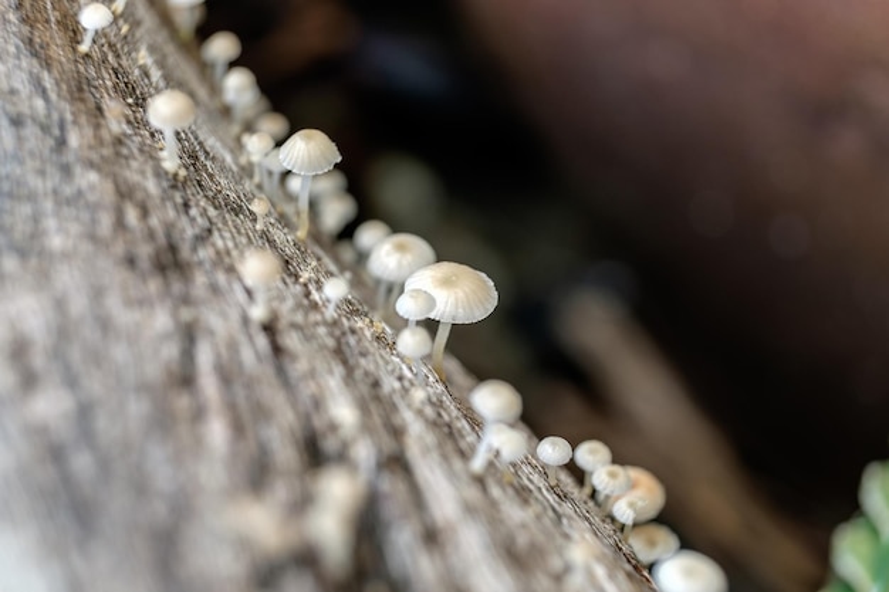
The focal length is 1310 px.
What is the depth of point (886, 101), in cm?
19.6
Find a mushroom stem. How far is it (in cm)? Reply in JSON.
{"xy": [303, 206], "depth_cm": 15.3}
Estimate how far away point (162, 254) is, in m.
0.121
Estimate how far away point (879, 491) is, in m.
0.179
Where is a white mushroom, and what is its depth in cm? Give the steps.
Location: (453, 300)
Edges: (442, 378), (459, 263)
Apparent size = sqrt((459 - 442)^2 + (378 - 263)^2) = 116 px
Real size: about 1.2 cm
Distance from the camera = focal length * real size / apparent size = 1310 * 1.2 / 116 = 13.6 cm
